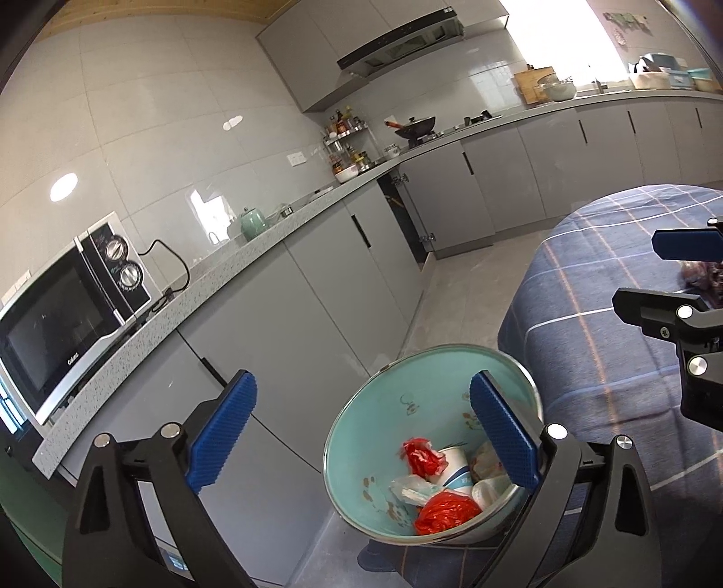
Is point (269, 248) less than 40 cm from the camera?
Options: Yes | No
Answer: No
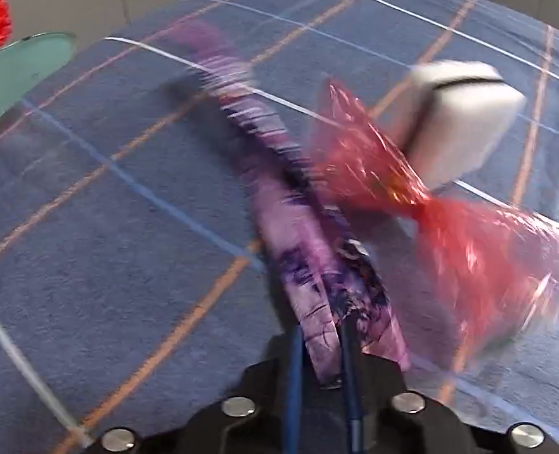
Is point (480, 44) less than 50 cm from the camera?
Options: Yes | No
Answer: Yes
